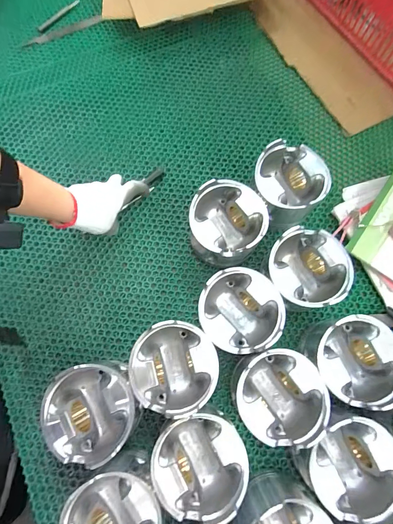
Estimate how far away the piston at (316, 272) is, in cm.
44.3
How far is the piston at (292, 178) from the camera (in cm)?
48.7
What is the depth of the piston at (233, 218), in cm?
47.1
